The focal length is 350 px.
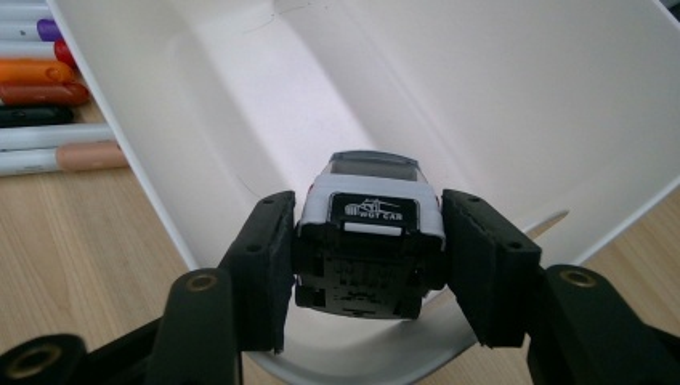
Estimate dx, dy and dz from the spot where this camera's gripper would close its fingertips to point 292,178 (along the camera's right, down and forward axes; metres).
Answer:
(-0.041, -0.016, 0.127)

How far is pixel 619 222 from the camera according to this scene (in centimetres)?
10.8

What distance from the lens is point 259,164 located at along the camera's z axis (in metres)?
0.240

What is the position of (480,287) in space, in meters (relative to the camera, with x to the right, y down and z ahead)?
(0.031, 0.021, 0.077)

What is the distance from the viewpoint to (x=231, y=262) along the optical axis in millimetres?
70

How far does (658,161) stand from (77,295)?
296 mm

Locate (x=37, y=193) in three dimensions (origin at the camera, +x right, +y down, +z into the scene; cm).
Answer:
(-19.2, 0.0, 22.0)

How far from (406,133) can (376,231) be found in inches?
7.23

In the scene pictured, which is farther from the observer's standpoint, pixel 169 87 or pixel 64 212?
pixel 169 87

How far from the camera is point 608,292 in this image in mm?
62

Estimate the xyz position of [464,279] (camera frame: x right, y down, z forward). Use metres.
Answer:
(0.030, 0.021, 0.084)

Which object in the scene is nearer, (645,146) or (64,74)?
(645,146)

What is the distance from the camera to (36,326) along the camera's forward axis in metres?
0.199

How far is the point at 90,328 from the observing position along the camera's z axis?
7.99 inches

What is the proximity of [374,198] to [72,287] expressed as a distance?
0.696 feet

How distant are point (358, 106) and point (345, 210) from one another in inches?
7.36

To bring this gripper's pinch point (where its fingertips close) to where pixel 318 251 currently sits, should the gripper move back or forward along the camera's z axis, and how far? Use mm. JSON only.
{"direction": "back", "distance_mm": 24}

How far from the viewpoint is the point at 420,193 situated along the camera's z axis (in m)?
0.096

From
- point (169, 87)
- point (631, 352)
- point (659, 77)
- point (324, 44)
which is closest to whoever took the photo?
point (631, 352)

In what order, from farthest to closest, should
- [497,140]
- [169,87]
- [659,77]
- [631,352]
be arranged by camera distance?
[169,87] → [497,140] → [659,77] → [631,352]

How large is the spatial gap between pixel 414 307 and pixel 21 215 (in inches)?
9.81

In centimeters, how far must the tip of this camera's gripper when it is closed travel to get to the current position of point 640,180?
10.6

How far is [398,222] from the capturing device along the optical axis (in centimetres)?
8.6

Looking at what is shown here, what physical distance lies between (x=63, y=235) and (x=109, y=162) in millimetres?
52

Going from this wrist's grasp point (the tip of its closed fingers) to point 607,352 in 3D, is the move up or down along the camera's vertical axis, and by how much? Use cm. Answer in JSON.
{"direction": "down", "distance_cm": 1.7}

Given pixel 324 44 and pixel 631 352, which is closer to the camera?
pixel 631 352

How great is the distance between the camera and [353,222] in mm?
85
